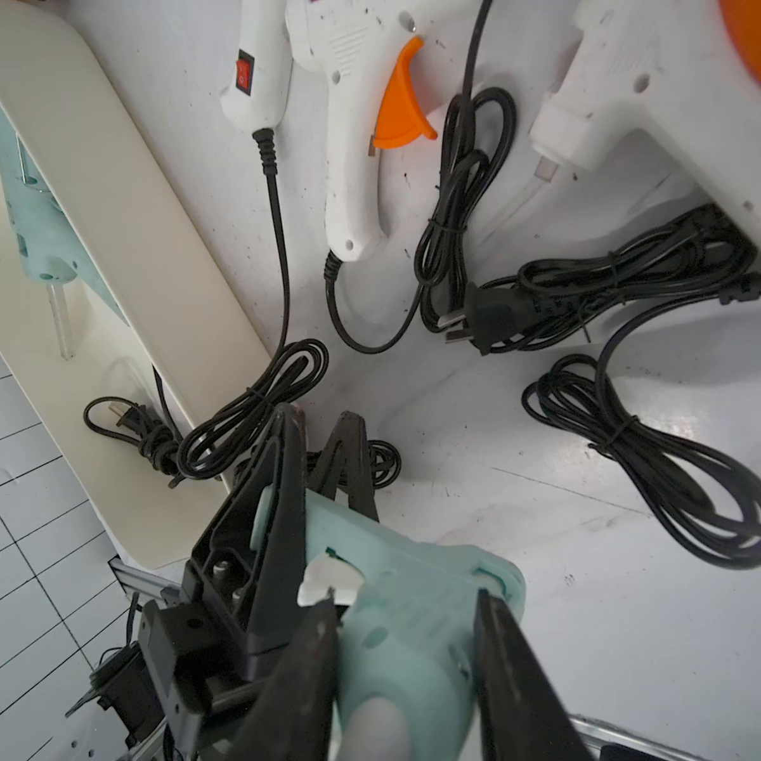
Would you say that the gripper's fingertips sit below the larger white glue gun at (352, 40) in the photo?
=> Yes
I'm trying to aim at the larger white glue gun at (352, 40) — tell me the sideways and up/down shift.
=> Left 2.5 cm / up 12.5 cm
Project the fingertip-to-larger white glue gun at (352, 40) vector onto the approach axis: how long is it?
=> 14.5 cm
